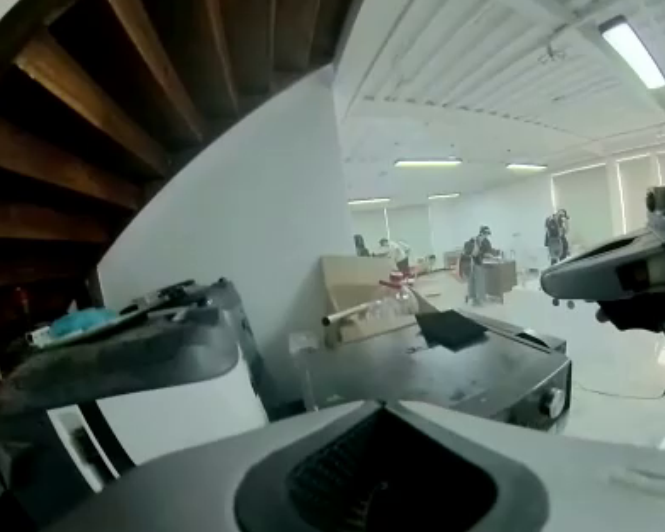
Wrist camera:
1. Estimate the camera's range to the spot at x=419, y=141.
334 cm
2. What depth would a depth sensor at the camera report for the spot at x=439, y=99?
228 cm
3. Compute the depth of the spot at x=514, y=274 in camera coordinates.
362 cm
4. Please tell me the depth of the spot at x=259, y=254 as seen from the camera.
165 cm
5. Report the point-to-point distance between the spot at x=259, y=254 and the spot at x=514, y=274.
402 cm
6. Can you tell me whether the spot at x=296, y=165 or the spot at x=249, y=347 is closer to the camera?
the spot at x=249, y=347
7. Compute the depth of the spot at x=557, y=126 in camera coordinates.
264 cm
